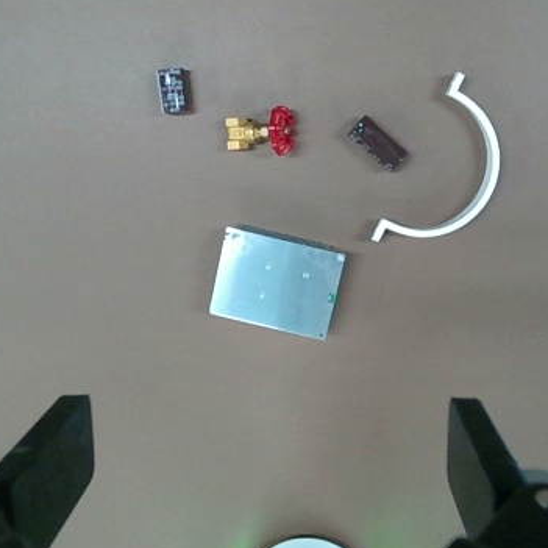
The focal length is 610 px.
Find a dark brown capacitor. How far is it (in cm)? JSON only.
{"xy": [378, 142], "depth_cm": 64.2}
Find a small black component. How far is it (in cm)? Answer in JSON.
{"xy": [170, 91], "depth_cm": 64.8}
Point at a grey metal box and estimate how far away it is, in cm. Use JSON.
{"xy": [281, 283], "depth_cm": 65.2}
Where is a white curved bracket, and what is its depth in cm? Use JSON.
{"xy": [492, 166], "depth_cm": 64.1}
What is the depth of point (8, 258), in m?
0.700
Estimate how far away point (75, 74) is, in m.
0.670
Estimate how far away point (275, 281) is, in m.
0.652
